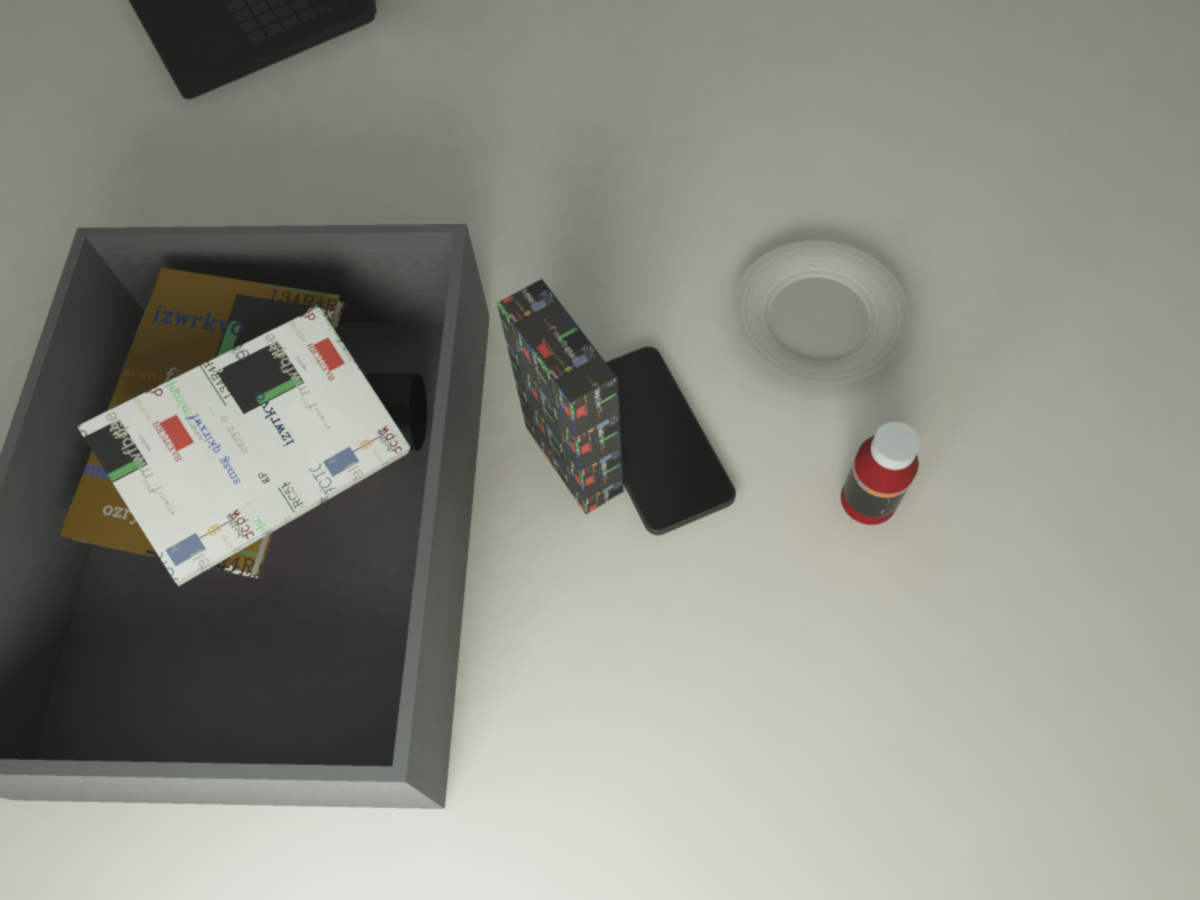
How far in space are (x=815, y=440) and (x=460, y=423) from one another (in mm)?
278

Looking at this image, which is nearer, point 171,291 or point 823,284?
point 171,291

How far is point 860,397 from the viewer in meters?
0.785

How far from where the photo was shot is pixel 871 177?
88.8 centimetres

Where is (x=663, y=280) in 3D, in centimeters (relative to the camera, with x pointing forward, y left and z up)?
(84.6, -5.5, 14.7)

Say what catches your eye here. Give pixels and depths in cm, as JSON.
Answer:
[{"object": "phone", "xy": [665, 447], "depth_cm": 76.2}, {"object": "bottle", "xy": [881, 474], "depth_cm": 67.0}]

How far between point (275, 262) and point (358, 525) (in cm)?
21.7

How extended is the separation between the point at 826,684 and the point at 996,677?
4.64 inches

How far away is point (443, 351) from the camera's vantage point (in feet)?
2.227

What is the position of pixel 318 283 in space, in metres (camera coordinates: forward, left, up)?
(0.786, 0.227, 0.134)

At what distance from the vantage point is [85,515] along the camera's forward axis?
68.0 centimetres

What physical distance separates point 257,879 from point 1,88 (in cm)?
83.2

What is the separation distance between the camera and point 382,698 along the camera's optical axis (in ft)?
2.257

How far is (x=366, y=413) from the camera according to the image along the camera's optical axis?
687 millimetres

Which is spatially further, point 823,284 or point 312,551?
point 823,284

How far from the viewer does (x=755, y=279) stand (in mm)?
827

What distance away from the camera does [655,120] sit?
0.931 metres

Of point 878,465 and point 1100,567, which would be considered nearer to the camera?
point 878,465
